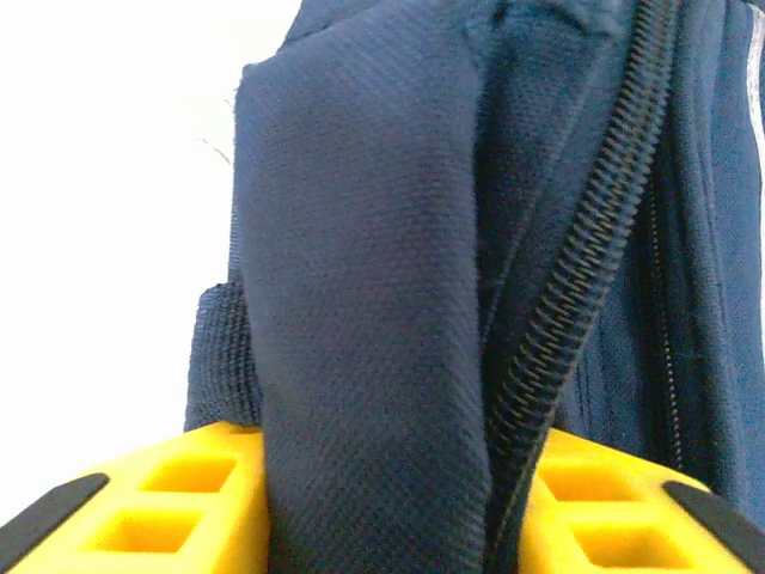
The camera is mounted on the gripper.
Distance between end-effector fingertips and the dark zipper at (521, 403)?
2 inches.

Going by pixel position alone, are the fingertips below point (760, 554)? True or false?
False.

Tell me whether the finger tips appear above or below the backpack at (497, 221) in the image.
Below.

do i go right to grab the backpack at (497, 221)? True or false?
True.

